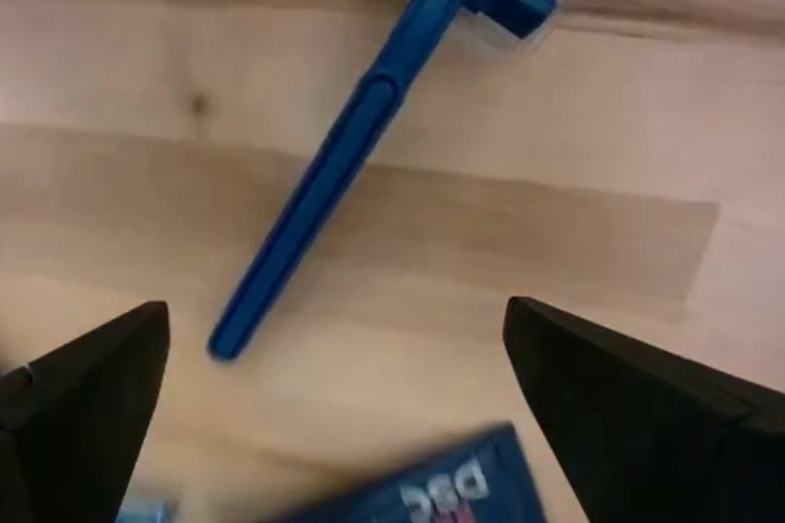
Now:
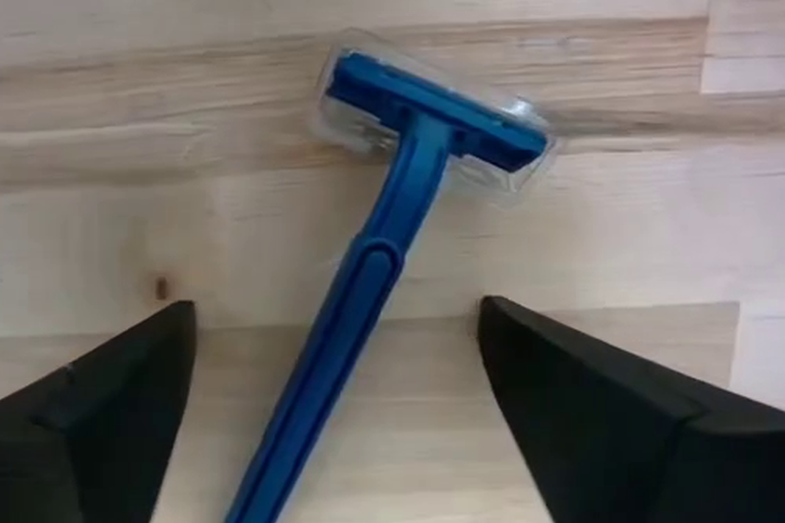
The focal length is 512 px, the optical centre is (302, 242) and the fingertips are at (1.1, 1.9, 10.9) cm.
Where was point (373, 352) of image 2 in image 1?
[375, 193]
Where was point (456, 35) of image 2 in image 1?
out of view
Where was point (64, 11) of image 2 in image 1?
out of view
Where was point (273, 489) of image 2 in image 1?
[259, 294]
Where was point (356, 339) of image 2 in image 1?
[355, 164]
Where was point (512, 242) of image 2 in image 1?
[515, 111]
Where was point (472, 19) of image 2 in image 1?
out of view
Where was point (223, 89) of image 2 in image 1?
out of view
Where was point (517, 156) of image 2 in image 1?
[526, 19]
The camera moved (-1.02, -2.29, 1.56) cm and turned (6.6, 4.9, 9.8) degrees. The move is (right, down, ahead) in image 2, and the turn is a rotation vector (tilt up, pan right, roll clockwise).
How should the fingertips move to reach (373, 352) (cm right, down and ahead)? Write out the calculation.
Same point in image 1: (375, 193)
Lens distortion: small
Without the rotation = (375, 193) rotated by (-6.6, -4.9, -9.8) degrees = (326, 244)
Parallax in y = 244 - 352 = -108 px
Pixels from centre = 244 - 242 = 2 px
Depth = (focal length * move down - pixels from centre * move ahead) / parallax = (512 * (-2.29) - 2 * 1.56) / (-108) = (-1172.48 - 3.12) / (-108) = -1175.6 / (-108) = 10.9 cm
Right of the camera = (x - centre x) * depth / focal length = (373 - 302) * 10.9 / 512 = 1.5 cm
Down from the camera = (y - centre y) * depth / focal length = (352 - 242) * 10.9 / 512 = 2.3 cm
Offset = (right, down, depth) - fingertips = (1.5, 2.3, 10.9) - (1.1, 1.9, 10.9) = (0.4, 0.4, 0.0) cm
Is that point where the fingertips would close? yes
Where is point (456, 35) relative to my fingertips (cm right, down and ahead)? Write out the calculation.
Same point in image 1: out of view, so can't triangulate
Depth ~ 9.6 cm
Right of the camera = (x - centre x) * depth / focal length = (456 - 302) * 9.6 / 512 = 2.9 cm
Down from the camera = (y - centre y) * depth / focal length = (35 - 242) * 9.6 / 512 = -3.9 cm
Offset = (right, down, depth) - fingertips = (2.9, -3.9, 9.6) - (1.1, 1.9, 10.9) = (1.8, -5.8, -1.3) cm
Is that point where the fingertips would close? no
